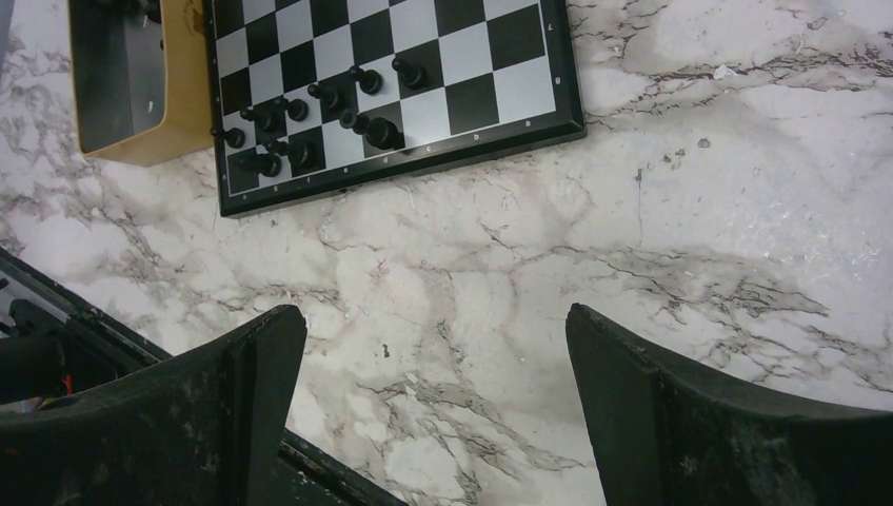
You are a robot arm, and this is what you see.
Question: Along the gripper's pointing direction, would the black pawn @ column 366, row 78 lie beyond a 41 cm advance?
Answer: nope

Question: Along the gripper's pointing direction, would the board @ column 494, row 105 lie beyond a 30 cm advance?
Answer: nope

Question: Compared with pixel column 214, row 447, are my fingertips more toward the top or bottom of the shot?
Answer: top

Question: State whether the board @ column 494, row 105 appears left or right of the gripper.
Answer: right

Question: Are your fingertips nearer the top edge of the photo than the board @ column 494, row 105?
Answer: nope

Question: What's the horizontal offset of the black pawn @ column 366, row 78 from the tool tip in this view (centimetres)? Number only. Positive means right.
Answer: -4.8

